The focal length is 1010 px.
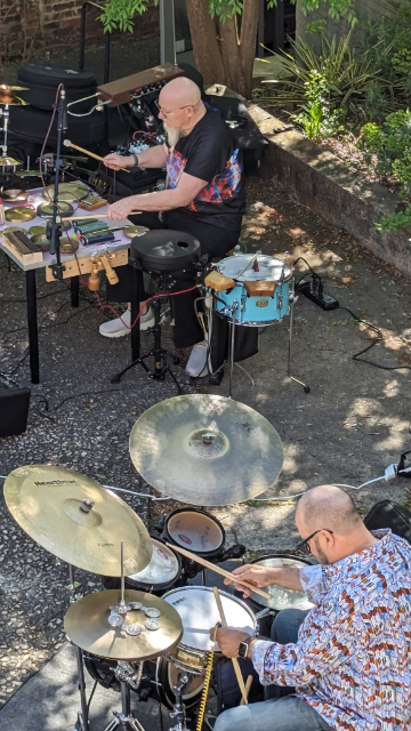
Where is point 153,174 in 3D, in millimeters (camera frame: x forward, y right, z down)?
(7508, -388, -1428)

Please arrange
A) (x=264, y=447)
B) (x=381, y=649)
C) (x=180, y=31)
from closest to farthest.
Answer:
(x=381, y=649) < (x=264, y=447) < (x=180, y=31)

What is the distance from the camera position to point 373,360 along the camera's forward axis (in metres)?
6.41

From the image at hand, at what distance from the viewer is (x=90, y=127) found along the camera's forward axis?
7844mm

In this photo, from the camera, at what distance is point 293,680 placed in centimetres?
345

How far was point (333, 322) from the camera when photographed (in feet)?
22.3

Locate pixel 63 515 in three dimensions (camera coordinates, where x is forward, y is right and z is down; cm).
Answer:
(358, -51, 53)

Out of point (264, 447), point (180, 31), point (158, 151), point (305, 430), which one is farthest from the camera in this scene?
point (180, 31)

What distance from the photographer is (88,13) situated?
1057 centimetres

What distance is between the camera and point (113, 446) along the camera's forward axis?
5.64 meters

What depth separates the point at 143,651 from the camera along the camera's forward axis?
3.34 metres

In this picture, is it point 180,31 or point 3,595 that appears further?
point 180,31

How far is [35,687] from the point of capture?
4230 mm

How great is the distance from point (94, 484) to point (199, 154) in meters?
2.91

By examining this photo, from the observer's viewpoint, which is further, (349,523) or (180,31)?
(180,31)

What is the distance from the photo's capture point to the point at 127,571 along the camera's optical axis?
358 cm

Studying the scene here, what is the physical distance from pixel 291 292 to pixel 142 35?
6.30 m

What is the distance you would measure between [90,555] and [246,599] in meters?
0.95

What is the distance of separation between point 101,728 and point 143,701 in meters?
0.20

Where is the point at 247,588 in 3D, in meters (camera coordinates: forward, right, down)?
(3.86, 0.16, 0.86)

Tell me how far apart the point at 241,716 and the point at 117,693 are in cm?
80

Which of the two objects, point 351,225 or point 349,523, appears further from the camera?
point 351,225

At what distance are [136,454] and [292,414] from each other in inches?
71.3
